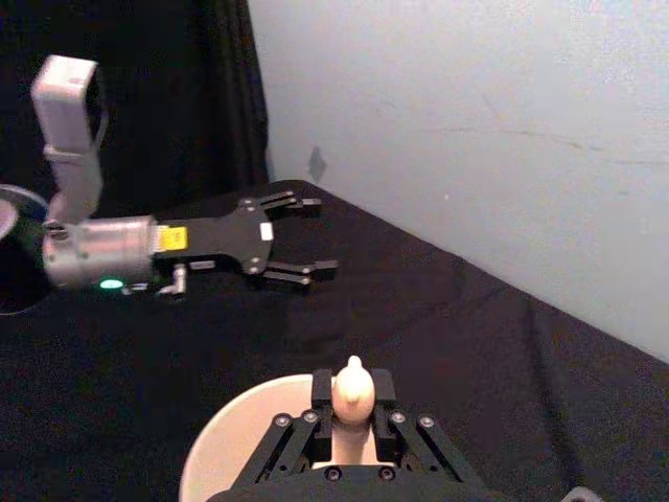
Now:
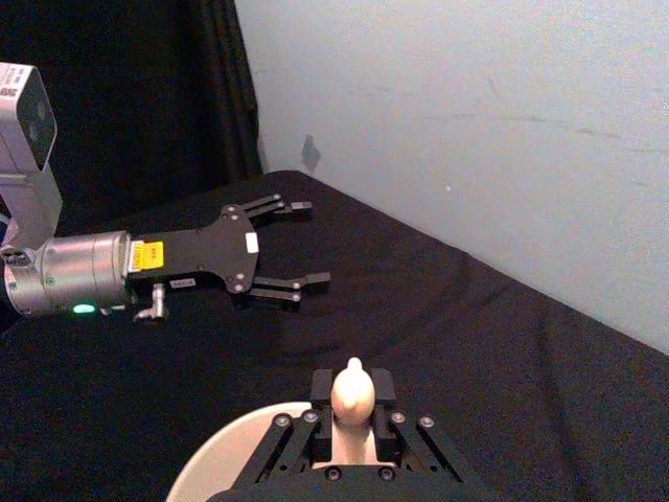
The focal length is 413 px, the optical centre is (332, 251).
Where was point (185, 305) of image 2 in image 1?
[195, 297]
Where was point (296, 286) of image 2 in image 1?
[306, 270]
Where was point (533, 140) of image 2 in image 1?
[527, 152]
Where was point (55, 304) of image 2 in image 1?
[88, 278]
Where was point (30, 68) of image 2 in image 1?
[92, 63]
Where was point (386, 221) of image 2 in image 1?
[387, 227]
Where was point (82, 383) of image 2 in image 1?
[96, 362]
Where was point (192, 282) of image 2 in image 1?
[211, 264]
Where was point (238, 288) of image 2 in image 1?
[253, 269]
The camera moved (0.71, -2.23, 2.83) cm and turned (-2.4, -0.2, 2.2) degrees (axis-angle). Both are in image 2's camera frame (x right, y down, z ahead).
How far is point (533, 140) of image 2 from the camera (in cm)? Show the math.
Match in image 1: (527, 152)
Lens distortion: small
Without the rotation = (527, 152) rotated by (2.4, 0.2, -2.2) degrees = (527, 126)
Shift in y = 126 - 140 = -14 px
Pixels from centre = 126 - 251 = -125 px
Depth = (focal length * move down - pixels from centre * move ahead) / shift = (413 * (-2.23) - (-125) * 2.83) / (-14) = (-920.99 - (-353.75)) / (-14) = -567.24 / (-14) = 40.5 cm
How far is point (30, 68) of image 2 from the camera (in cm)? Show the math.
Match in image 1: (92, 63)
Lens distortion: small
Without the rotation = (92, 63) rotated by (2.4, 0.2, -2.2) degrees = (82, 52)
Shift in x = 82 - 30 = 52 px
Pixels from centre = 82 - 332 = -250 px
Depth = (focal length * move right - pixels from centre * move ahead) / shift = (413 * 0.71 - (-250) * 2.83) / 52 = (293.23 - (-707.5)) / 52 = 1000.73 / 52 = 19.2 cm
